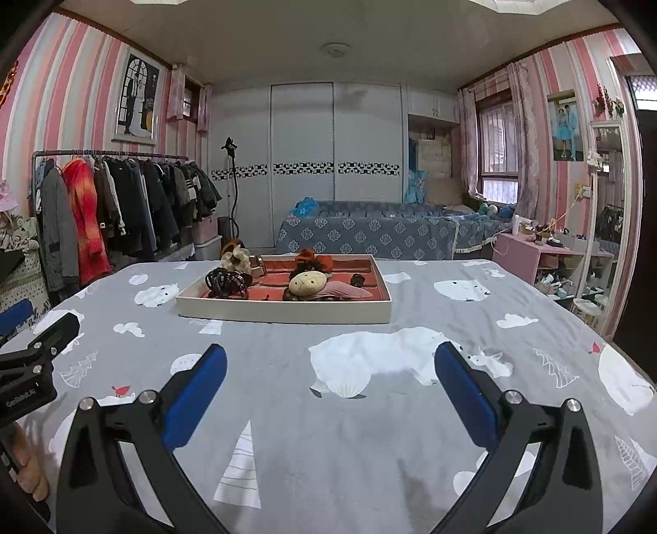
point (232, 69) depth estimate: 2508 millimetres
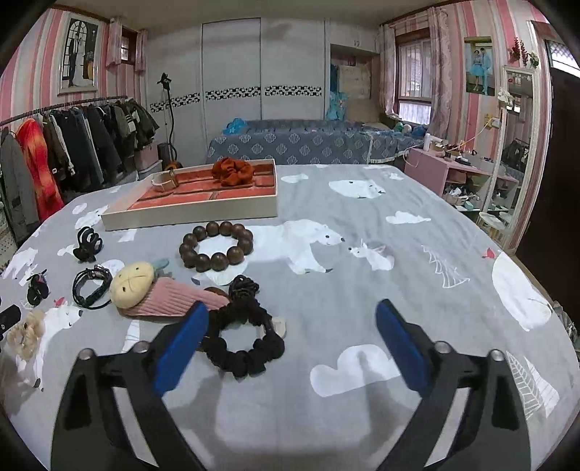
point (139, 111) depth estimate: 1835 millimetres
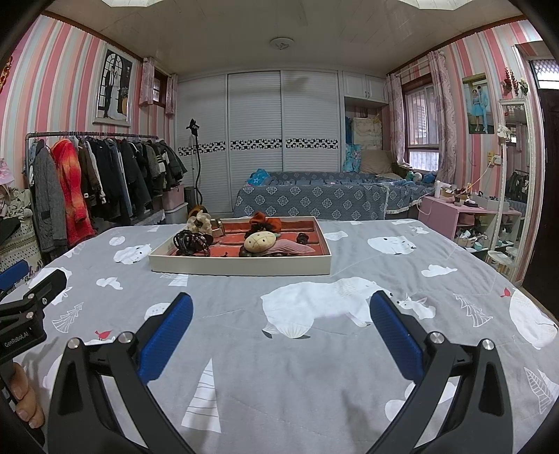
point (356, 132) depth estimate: 3460 millimetres
